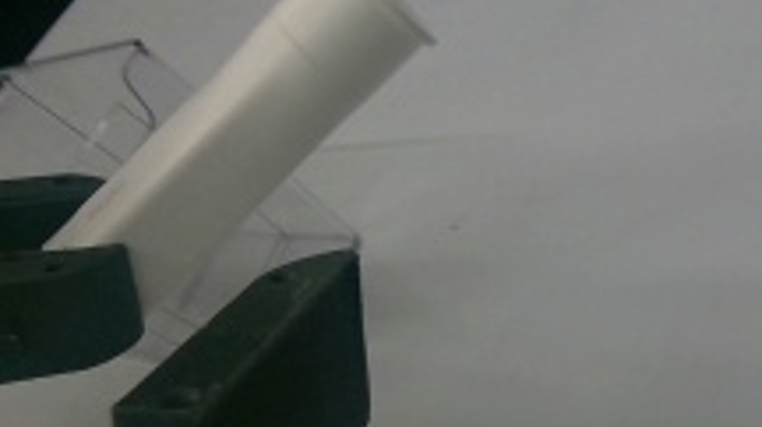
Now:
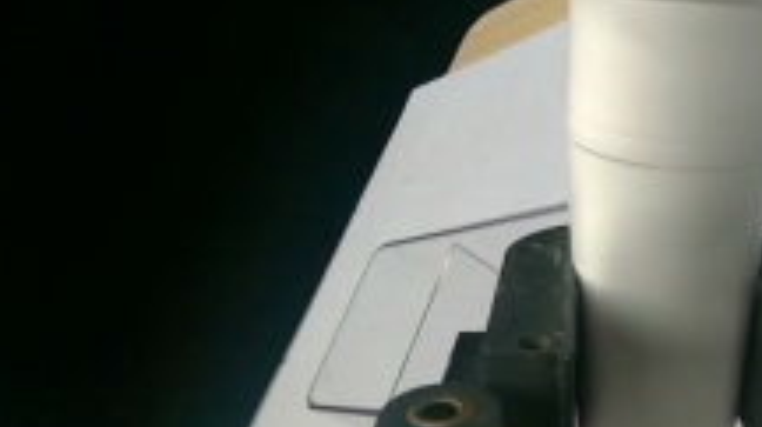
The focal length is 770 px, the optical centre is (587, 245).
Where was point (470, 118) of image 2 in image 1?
[144, 6]
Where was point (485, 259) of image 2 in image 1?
[41, 100]
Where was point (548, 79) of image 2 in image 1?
out of view
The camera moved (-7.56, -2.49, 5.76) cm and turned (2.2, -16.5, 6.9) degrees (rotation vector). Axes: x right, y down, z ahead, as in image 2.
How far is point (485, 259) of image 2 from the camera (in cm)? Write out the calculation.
In image 1: (41, 100)
Lens distortion: small
With the camera's turn undone = (41, 100) rotated by (-2.2, 16.5, -6.9) degrees = (316, 193)
Shift in x = 316 - 485 = -169 px
Pixels from centre = 316 - 587 = -271 px
Depth = (focal length * move right - pixels from centre * move ahead) / shift = (770 * (-7.56) - (-271) * 5.76) / (-169) = (-5821.2 - (-1560.96)) / (-169) = -4260.24 / (-169) = 25.2 cm
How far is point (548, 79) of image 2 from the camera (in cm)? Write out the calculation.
In image 1: out of view, so can't triangulate
Depth by eye ≈ 47.8 cm
